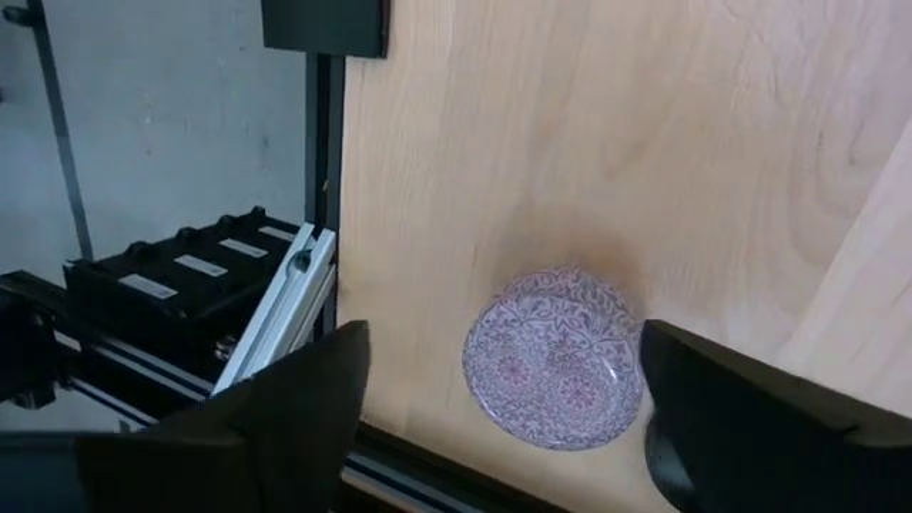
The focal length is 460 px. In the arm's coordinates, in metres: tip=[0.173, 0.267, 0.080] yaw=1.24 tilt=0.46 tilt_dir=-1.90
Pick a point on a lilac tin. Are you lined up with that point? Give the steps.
Lilac tin: pixel (553, 358)
Where the gripper would land: (576, 244)
Error right in the image ≈ 0.004 m
Error up in the image ≈ -0.026 m
Image right, in the arm's axes = (cos(yaw), sin(yaw)) = (cos(1.24), sin(1.24)) = (0.325, 0.946)
Image up, in the arm's axes = (-sin(yaw), cos(yaw)) = (-0.946, 0.325)
Move = error right · image right + error up · image up = 0.004 · (0.325, 0.946) + (-0.026) · (-0.946, 0.325) = (0.026, -0.005) m
Target = tip + move = (0.173, 0.267) + (0.026, -0.005) = (0.199, 0.262) m
Distance to move = √(0.026² + (-0.005)²) = 0.026 m
Lined up (within 0.02 m)? 0.026 ≥ 0.02, so no
